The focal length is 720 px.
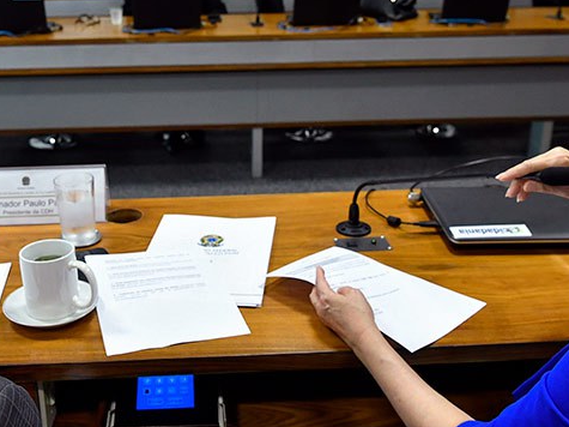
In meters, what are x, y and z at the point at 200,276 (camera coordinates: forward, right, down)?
(1.20, -0.14, 0.10)

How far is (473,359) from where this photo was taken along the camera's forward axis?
42.1 inches

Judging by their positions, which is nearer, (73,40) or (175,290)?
(175,290)

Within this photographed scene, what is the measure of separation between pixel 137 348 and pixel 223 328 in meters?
0.13

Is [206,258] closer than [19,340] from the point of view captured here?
No

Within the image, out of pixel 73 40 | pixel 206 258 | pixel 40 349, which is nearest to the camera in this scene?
pixel 40 349

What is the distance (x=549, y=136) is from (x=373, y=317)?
299 cm

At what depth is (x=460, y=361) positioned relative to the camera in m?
1.07

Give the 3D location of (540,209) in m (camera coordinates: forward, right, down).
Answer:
(1.42, 0.49, -0.01)

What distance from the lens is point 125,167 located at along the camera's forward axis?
3.62m

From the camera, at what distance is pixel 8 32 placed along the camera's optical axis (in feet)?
10.6

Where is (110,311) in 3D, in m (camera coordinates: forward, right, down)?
(1.10, -0.27, 0.15)

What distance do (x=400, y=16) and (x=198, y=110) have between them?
111cm

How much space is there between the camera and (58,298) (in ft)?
3.47

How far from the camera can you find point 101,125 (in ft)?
11.1

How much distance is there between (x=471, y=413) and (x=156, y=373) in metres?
0.64

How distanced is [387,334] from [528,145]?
314 cm

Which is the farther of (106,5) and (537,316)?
(106,5)

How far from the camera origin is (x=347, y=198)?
1.52 metres

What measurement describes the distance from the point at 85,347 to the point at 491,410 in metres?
0.77

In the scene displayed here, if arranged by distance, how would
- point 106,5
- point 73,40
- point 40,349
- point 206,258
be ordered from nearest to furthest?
point 40,349 < point 206,258 < point 73,40 < point 106,5

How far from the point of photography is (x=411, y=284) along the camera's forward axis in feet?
3.90

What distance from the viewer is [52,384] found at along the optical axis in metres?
1.21
